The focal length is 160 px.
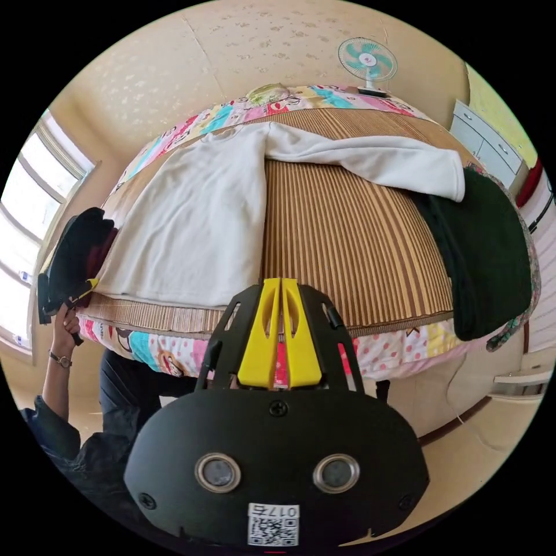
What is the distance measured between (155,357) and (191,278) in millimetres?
166

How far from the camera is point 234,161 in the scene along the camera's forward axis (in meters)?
0.316

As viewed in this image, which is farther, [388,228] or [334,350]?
[388,228]

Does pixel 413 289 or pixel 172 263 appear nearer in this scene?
pixel 413 289

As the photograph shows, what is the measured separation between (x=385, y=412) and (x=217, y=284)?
0.233 m

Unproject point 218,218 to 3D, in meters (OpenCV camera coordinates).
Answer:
(-0.107, -0.117, 0.268)

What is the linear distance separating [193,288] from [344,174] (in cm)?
35.8

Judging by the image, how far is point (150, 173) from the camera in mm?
516

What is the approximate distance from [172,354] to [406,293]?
365 millimetres

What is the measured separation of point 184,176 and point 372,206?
0.474m

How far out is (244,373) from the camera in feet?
0.197

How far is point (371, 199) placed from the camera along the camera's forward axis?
0.243 meters

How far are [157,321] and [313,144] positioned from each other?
19.22 inches

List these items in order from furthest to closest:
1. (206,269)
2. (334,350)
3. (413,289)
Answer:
(206,269)
(413,289)
(334,350)

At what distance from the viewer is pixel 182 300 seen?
0.770 ft

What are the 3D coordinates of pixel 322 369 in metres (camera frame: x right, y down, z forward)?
(0.019, 0.036, 0.061)

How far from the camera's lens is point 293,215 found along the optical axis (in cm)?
25.6

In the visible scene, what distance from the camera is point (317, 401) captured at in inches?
1.80

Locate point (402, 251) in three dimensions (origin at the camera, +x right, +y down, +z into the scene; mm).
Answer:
(191, -49, 203)

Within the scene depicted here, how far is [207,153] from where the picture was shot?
0.378 meters

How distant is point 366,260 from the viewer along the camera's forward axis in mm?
209

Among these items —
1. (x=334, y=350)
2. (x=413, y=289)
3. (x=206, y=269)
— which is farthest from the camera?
(x=206, y=269)

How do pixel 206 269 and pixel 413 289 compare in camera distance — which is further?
pixel 206 269
